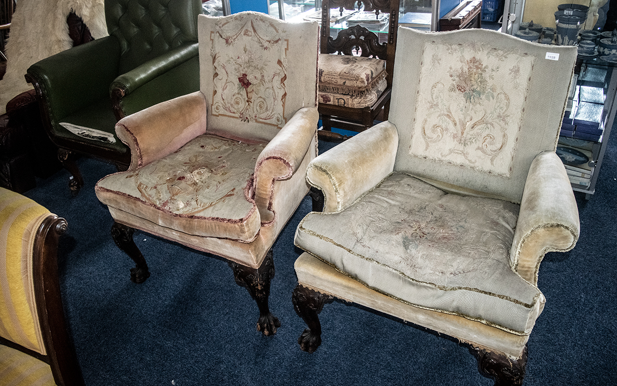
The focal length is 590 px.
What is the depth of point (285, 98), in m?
2.070
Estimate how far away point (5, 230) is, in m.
1.193
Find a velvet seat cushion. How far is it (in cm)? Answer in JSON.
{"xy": [429, 250], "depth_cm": 157.8}
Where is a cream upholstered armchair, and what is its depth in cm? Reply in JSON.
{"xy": [224, 150], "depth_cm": 208.9}
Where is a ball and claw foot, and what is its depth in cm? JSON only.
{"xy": [258, 290], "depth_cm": 183.6}
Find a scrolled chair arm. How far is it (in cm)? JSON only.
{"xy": [543, 216], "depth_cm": 144.1}
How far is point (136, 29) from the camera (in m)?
2.655
